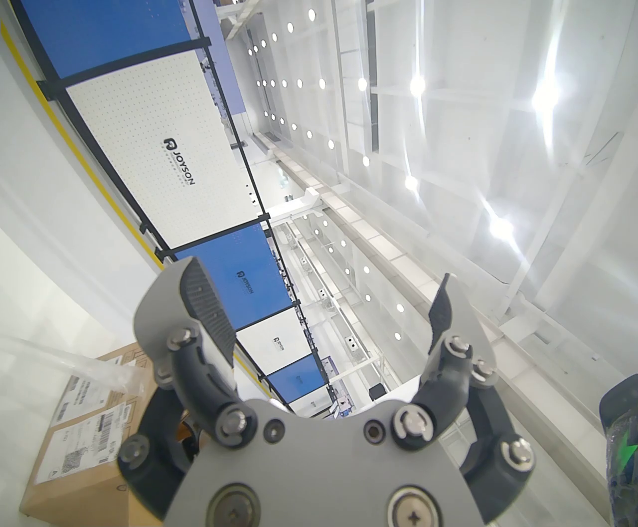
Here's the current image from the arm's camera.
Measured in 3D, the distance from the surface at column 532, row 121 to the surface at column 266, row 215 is 588cm.
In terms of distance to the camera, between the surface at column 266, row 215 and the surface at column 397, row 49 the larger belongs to the surface at column 397, row 49.
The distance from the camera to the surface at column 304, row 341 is 432cm.
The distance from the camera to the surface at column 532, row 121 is 462cm.
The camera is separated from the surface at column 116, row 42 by 145cm.
